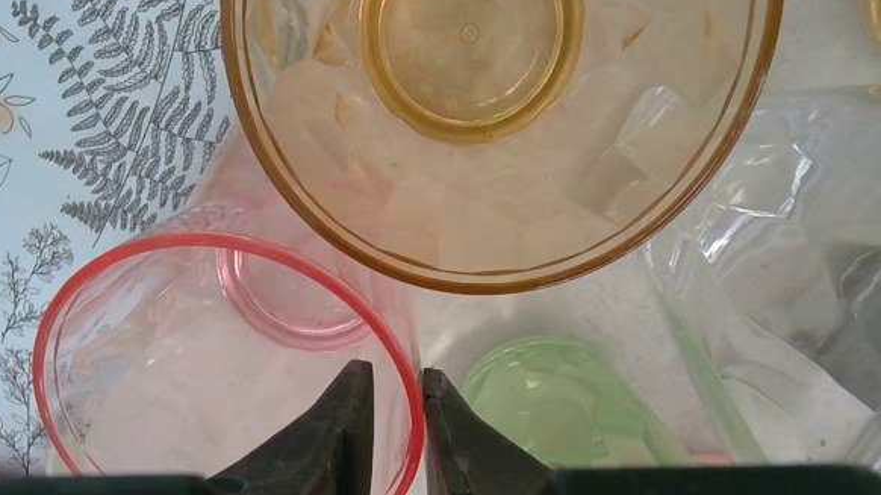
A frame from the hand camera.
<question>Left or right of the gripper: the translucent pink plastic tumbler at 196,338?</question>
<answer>The translucent pink plastic tumbler at 196,338? left.</answer>
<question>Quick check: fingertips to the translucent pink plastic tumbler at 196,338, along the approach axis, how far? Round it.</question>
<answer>0.05 meters.</answer>
